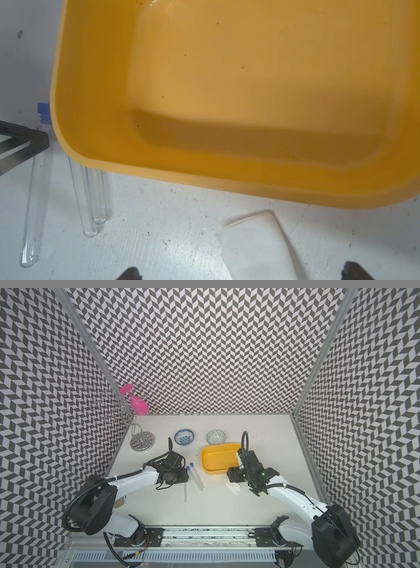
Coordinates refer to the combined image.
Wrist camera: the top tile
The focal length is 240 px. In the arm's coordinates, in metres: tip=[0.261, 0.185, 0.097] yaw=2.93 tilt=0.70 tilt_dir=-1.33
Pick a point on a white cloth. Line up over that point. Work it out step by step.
White cloth: pixel (263, 267)
Spot straight below the gripper: (267, 234)
Error right in the picture: about -0.003 m
Error up in the picture: about -0.021 m
Picture right, in the arm's axes = (cos(yaw), sin(yaw)) = (cos(2.93), sin(2.93)) = (-0.978, 0.210)
Picture up, in the arm's axes = (-sin(yaw), cos(yaw)) = (-0.210, -0.978)
Move = error right * picture right + error up * picture up = -0.003 * (-0.978, 0.210) + (-0.021) * (-0.210, -0.978) = (0.007, 0.020) m
Goal = tip + move = (0.261, 0.185) + (0.007, 0.020) = (0.268, 0.205) m
Distance to move = sqrt(0.007^2 + 0.020^2) = 0.021 m
Lined up to begin with (within 0.02 m)? 0.021 >= 0.02, so no
